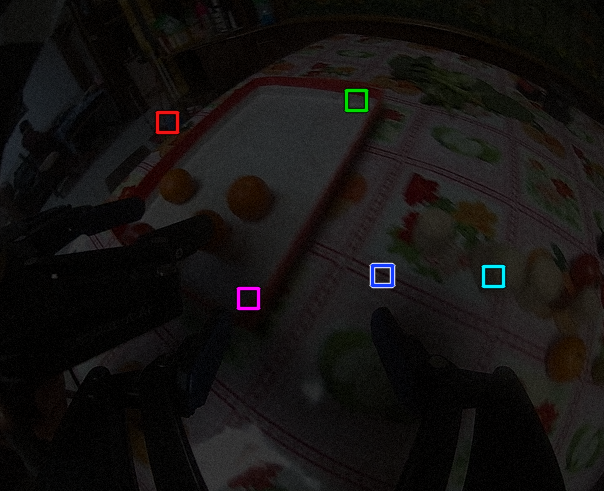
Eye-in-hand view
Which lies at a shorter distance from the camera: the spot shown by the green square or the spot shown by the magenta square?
the spot shown by the magenta square
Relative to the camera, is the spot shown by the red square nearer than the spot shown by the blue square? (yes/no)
no
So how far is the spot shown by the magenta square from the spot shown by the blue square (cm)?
~9.5 centimeters
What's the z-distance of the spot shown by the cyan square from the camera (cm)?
~12.3 centimeters
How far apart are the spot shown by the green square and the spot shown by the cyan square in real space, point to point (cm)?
~26.0 centimeters
